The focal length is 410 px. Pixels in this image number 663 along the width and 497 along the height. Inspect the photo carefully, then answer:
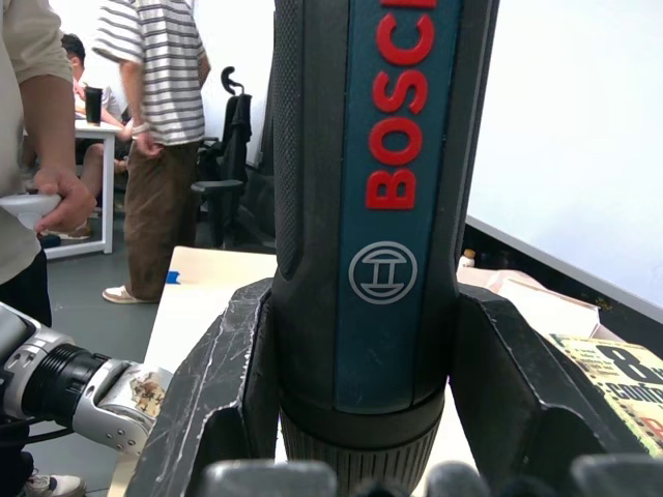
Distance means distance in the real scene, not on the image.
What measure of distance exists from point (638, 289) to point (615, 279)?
47 millimetres

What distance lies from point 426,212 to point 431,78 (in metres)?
0.021

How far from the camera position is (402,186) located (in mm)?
65

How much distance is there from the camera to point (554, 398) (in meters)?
0.058

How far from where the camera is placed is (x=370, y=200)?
0.065m

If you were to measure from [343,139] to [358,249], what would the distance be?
0.058 feet

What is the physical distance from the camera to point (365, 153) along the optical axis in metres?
0.063

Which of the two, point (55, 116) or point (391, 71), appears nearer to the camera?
point (391, 71)

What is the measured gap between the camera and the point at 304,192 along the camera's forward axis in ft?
0.216

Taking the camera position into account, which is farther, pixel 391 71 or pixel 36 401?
pixel 36 401

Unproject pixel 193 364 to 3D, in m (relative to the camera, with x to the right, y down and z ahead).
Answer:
(-0.022, 0.019, 0.064)

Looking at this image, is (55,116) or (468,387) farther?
(55,116)

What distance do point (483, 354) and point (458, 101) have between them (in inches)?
1.67

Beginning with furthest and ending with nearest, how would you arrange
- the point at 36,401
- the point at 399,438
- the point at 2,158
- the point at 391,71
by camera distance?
the point at 2,158 > the point at 36,401 > the point at 399,438 > the point at 391,71

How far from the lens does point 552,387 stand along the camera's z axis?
2.32 inches

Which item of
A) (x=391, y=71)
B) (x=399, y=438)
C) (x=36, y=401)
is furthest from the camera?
(x=36, y=401)

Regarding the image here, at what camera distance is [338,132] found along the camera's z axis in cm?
6.2

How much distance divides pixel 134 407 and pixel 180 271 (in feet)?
1.233

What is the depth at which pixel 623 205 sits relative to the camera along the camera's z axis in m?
0.846

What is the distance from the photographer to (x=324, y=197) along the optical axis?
65 millimetres

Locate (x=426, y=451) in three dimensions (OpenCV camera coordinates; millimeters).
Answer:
(20, 46, 91)

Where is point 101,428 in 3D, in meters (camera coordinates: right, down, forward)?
(-0.177, 0.138, 0.304)
